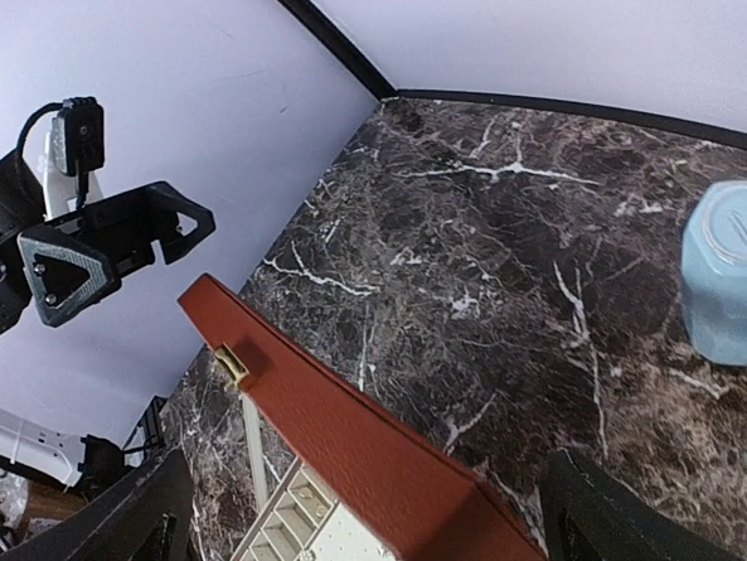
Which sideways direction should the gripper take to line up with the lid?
Right

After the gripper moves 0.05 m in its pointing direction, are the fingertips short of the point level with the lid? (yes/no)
Yes

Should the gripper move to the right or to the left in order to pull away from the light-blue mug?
Left

